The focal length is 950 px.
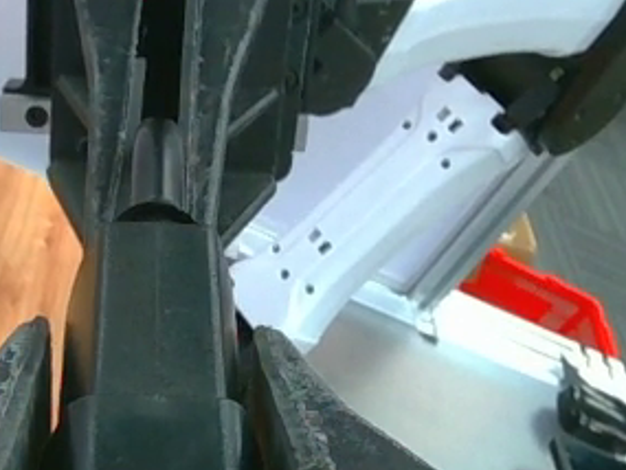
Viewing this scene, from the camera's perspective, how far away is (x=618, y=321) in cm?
311.6

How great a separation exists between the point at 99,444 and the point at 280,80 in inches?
5.57

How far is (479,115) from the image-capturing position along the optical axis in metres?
0.570

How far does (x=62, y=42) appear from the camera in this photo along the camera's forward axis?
0.707ft

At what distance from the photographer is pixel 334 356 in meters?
0.869

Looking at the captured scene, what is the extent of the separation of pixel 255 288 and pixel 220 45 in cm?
42.4

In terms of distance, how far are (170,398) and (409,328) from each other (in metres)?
0.863

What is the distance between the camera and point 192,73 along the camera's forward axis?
18.0 centimetres

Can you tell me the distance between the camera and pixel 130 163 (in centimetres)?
16.6

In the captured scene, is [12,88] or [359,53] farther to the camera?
[359,53]

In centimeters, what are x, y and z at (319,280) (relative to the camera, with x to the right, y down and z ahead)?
(0.2, 2.8, 59.1)

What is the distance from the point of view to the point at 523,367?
3.331 ft

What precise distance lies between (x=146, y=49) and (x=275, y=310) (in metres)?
0.415

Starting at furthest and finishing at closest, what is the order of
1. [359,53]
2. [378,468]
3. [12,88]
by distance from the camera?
[359,53]
[12,88]
[378,468]

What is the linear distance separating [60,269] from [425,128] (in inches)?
13.33

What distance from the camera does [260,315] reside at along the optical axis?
59.9cm

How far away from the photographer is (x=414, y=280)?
991mm

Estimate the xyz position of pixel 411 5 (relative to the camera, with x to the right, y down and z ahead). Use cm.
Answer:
(4.0, -9.7, 41.2)

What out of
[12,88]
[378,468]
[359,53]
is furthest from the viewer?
[359,53]

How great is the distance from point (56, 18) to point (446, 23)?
10.03 inches

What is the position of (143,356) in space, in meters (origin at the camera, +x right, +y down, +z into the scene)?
(-0.021, 0.015, 0.117)
